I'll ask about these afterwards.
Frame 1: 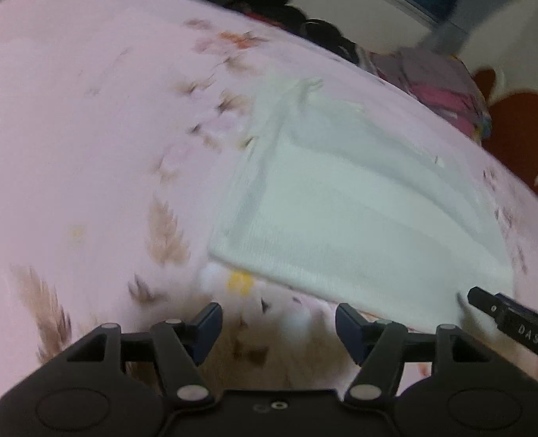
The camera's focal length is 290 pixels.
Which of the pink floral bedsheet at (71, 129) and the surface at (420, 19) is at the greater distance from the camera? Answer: the surface at (420, 19)
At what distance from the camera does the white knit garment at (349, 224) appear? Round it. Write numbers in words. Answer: twenty-three centimetres
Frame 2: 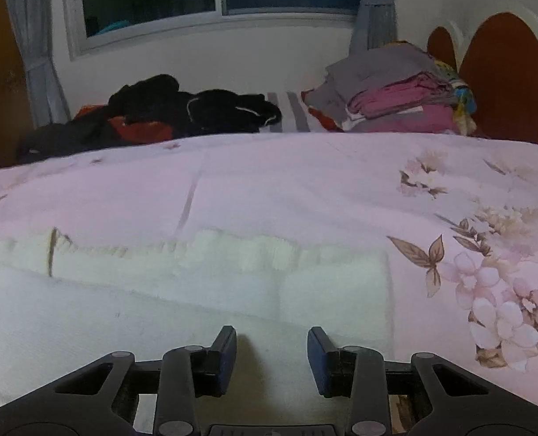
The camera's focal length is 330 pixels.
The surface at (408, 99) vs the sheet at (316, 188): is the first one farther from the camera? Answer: yes
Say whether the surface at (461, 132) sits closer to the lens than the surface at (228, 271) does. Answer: no
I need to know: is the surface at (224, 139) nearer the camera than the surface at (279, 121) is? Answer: yes
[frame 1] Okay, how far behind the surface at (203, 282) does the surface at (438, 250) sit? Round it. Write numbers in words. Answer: ten centimetres
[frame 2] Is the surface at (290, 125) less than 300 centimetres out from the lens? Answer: yes
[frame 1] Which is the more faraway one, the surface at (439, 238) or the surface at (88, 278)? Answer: the surface at (439, 238)
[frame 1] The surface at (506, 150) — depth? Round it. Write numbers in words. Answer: one hundred fifteen centimetres
